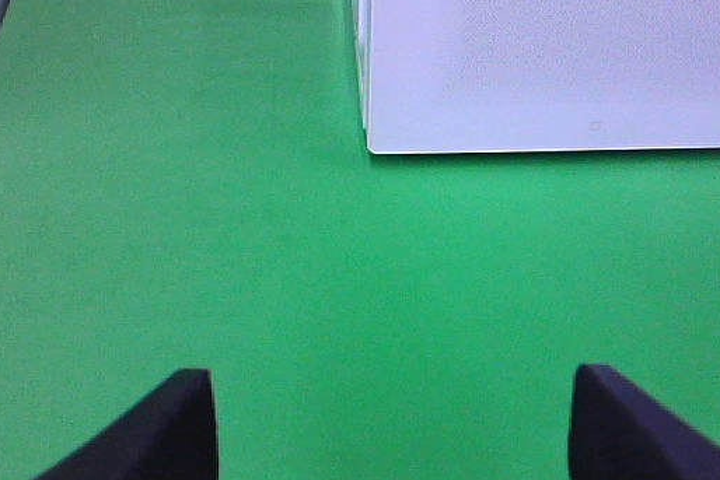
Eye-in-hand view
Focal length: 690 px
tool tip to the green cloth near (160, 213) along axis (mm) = 377
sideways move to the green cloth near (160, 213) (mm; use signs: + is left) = +165
